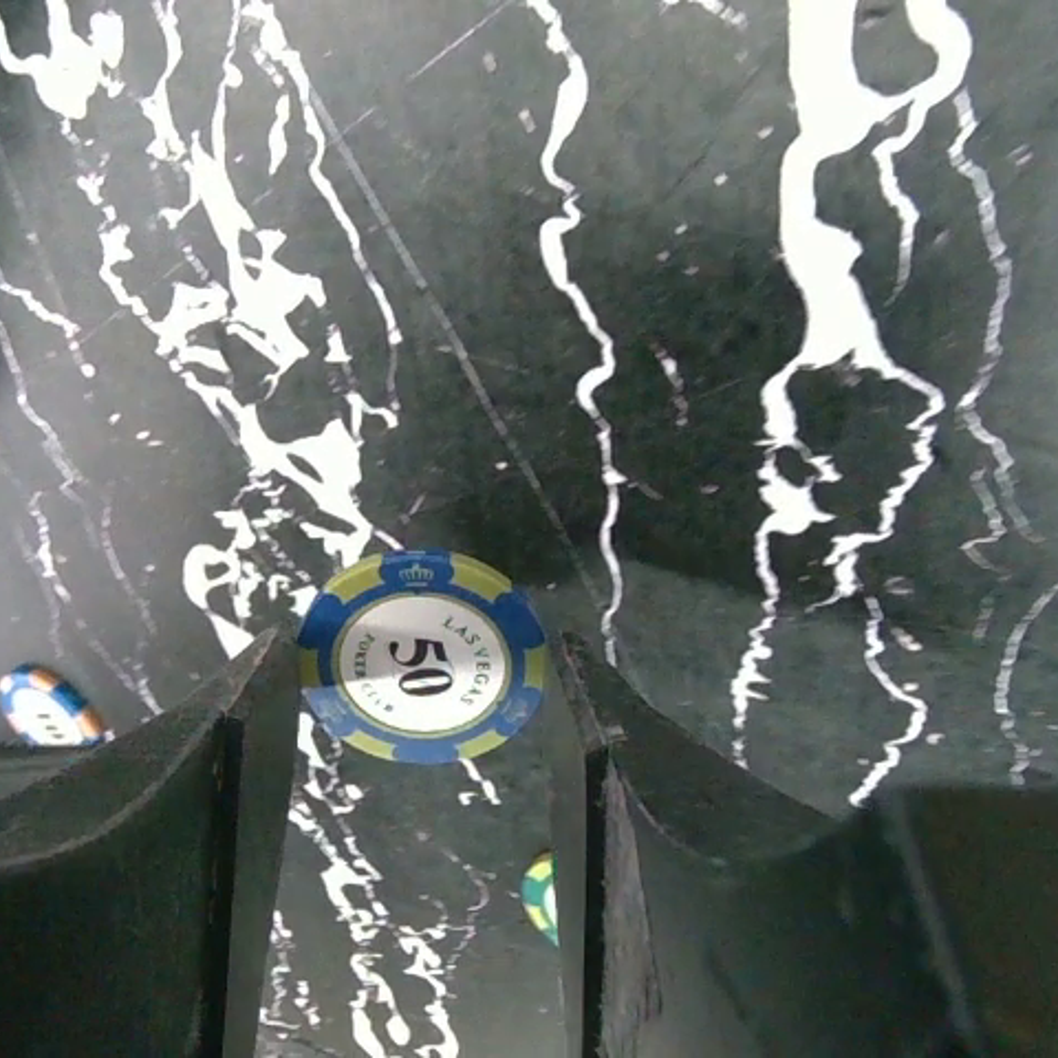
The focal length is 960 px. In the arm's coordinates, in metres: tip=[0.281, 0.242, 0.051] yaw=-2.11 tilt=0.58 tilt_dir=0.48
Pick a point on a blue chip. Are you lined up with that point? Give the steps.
Blue chip: at (424, 657)
Going straight down, the gripper lands at: (420, 651)
Offset right in the image ≈ 0.001 m
Offset up in the image ≈ 0.000 m
Image right, in the arm's axes = (cos(yaw), sin(yaw)) = (cos(-2.11), sin(-2.11)) = (-0.513, -0.858)
Image up, in the arm's axes = (-sin(yaw), cos(yaw)) = (0.858, -0.513)
Move = offset right × image right + offset up × image up = 0.001 × (-0.513, -0.858) + 0.000 × (0.858, -0.513) = (-0.001, -0.001) m
New position = tip + move = (0.281, 0.242) + (-0.001, -0.001) = (0.280, 0.241) m
Distance to move = √((-0.001)² + (-0.001)²) = 0.001 m
Lined up (within 0.02 m)? 0.001 < 0.02, so yes
